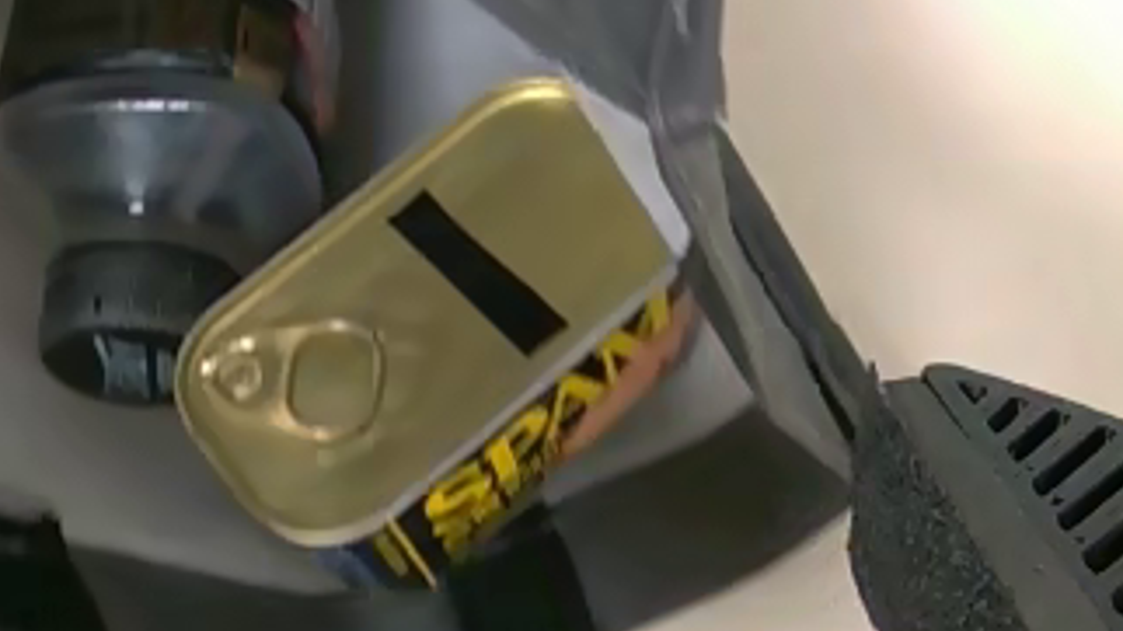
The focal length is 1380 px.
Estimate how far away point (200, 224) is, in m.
0.269
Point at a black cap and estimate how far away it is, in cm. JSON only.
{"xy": [123, 301], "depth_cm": 25.6}
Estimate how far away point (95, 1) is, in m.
0.271
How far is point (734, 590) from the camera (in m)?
0.276
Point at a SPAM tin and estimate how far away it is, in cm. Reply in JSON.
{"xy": [465, 325], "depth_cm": 25.2}
